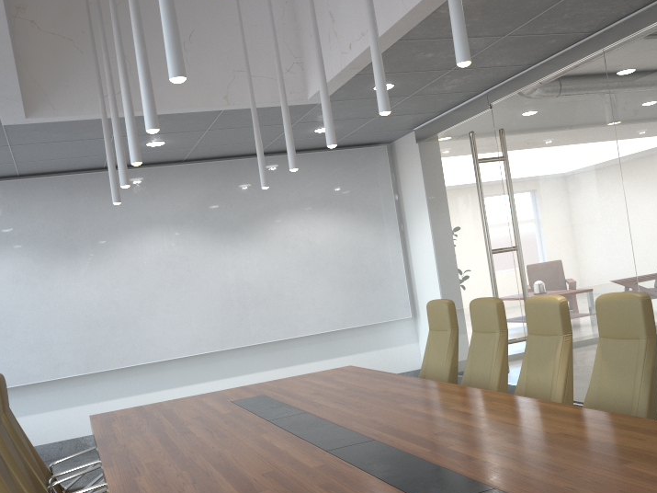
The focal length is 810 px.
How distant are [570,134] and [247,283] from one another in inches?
192

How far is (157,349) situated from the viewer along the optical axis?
10424 mm

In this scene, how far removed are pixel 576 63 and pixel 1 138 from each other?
549cm

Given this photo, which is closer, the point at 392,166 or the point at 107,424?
the point at 107,424

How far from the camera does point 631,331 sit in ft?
14.6

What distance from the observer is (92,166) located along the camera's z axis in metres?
10.2

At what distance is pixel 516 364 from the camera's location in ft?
30.0

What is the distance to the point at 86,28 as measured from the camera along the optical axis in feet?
24.7

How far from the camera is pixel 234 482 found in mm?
3636

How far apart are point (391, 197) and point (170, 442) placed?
718 centimetres

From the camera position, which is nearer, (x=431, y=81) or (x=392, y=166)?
(x=431, y=81)

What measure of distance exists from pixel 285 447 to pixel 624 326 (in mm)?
2005

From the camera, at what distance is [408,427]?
4250mm

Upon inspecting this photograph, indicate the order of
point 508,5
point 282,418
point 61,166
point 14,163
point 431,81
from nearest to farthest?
point 282,418 → point 508,5 → point 431,81 → point 14,163 → point 61,166

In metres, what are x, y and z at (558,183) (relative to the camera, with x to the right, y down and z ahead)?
(2.27, -0.62, 7.97)

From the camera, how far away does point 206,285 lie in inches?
420

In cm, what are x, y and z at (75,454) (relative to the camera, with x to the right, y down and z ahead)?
(-188, 155, 613)

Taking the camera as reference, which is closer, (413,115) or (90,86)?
(90,86)

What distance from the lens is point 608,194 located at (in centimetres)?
725

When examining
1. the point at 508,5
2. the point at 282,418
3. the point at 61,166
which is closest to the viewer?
the point at 282,418

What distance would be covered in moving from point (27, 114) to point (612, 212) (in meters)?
5.26

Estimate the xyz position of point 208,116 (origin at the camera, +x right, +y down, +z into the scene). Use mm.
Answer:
(-1207, -1306, 8312)

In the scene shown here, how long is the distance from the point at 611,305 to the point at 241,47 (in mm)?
4739
